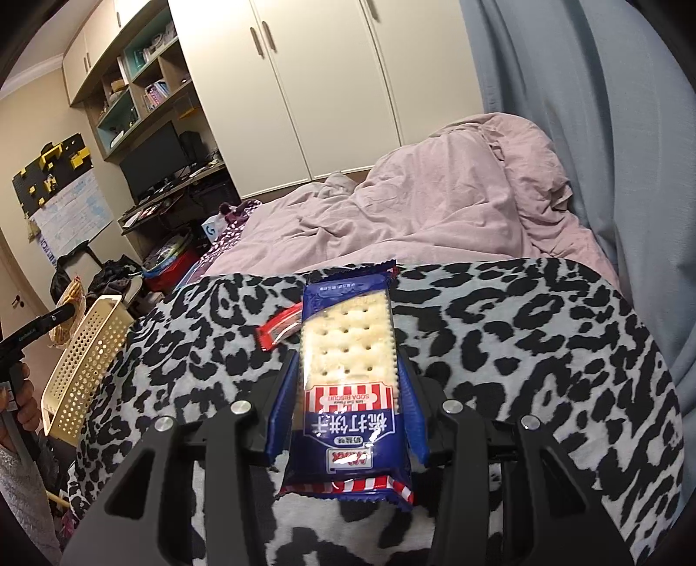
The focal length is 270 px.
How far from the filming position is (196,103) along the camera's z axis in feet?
4.294

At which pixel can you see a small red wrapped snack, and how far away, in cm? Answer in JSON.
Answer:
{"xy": [279, 331], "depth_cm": 25.2}

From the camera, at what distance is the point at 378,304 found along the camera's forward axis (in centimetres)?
13.1

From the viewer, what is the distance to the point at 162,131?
1.263 m

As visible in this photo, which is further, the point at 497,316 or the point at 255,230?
the point at 255,230

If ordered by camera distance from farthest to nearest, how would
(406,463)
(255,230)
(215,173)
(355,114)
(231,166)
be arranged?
(215,173)
(231,166)
(355,114)
(255,230)
(406,463)

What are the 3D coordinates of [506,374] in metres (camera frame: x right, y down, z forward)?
(0.118, 0.064, 0.164)

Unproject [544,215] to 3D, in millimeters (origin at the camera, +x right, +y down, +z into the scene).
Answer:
(518, -188, 543)

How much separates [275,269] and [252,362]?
1.328 feet

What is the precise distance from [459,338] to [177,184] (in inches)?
74.06

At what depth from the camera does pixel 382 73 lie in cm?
82.6

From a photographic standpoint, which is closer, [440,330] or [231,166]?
[440,330]

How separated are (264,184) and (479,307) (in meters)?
1.330

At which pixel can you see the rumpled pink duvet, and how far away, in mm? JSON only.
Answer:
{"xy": [435, 209], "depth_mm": 619}

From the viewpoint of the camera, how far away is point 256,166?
1223 millimetres

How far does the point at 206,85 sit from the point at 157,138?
734mm

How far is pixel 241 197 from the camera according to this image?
1.364 m

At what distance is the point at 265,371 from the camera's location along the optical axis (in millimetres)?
226

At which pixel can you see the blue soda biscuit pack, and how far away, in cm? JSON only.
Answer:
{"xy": [348, 383], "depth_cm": 10.6}

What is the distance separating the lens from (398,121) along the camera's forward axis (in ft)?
3.169

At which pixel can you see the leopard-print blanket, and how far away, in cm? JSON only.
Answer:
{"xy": [544, 348], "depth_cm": 16.6}
